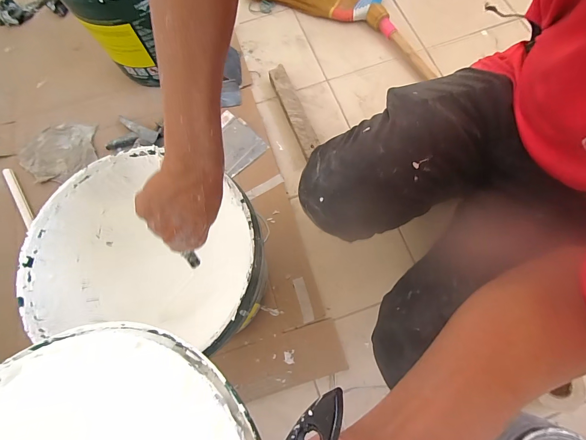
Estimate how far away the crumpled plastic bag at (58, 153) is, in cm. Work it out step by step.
Opposite edges: (28, 172), (96, 126)
Actual size ≈ 22.2 cm
Size in the image = √((96 − 28)² + (172 − 126)²) = 82 px
Focal length ≈ 300 px
Distance = focal length × actual size ÷ size in the image = 300 × 22.2 ÷ 82 = 81.2 cm
